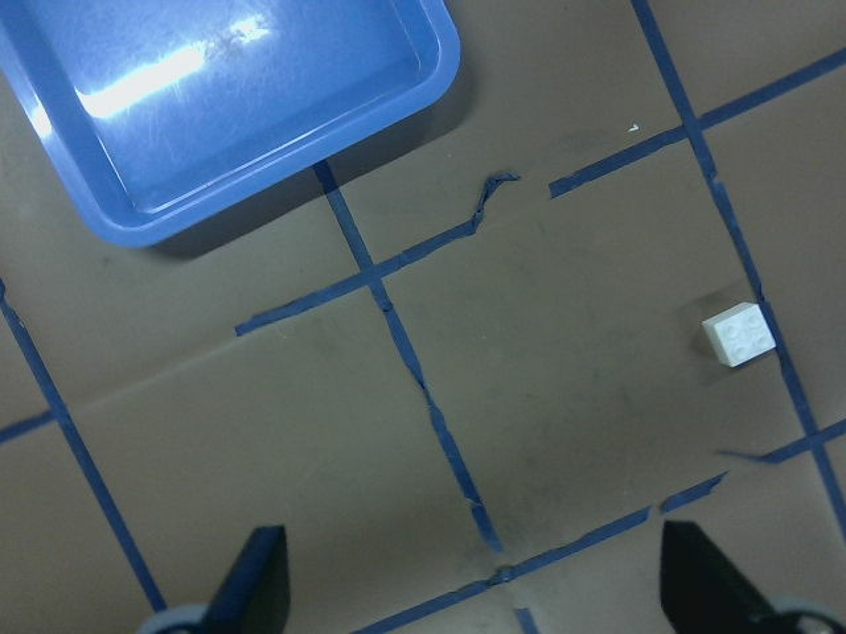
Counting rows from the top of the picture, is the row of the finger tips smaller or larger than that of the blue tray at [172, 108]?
The row number is larger for the finger tips.
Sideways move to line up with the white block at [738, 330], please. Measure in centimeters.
19.3 centimeters to the right, approximately.
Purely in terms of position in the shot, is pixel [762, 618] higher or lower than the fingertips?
In the shot, pixel [762, 618] appears lower than the fingertips.
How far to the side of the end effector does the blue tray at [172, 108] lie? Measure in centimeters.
18.4 centimeters to the left.
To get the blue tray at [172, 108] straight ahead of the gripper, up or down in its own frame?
Move up.
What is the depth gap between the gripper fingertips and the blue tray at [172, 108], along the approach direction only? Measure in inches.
Still 10.8 inches.
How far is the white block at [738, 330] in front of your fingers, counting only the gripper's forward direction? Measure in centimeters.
Roughly 25.0 centimeters.
